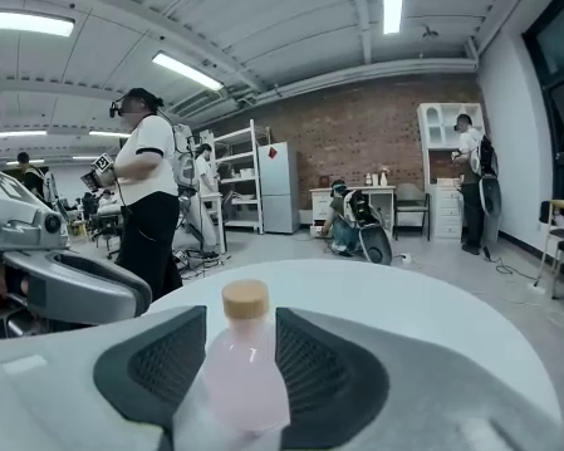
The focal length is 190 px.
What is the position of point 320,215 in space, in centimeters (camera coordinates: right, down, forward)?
(59.8, -15.1, 294.0)

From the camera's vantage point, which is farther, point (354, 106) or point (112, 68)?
point (354, 106)

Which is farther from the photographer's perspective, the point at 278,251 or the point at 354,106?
the point at 354,106

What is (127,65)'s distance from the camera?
1.598 m

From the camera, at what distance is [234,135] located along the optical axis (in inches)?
122.69

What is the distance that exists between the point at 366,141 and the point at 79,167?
7245mm

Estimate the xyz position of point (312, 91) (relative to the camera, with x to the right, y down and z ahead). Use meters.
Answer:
(0.636, -2.400, 3.019)

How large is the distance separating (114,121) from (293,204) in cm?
459.5

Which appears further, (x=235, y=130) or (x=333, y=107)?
(x=235, y=130)

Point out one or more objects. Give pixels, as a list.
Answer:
- bottle (240, 383)

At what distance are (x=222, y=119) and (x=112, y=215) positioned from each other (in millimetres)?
3093

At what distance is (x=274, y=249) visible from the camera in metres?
2.483

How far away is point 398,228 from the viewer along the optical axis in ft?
9.862

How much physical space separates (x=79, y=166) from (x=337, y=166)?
22.340 ft

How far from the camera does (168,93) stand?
8.904 feet

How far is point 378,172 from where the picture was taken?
9.756ft

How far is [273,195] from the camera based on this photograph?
3108 millimetres

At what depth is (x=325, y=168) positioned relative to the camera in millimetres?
3288
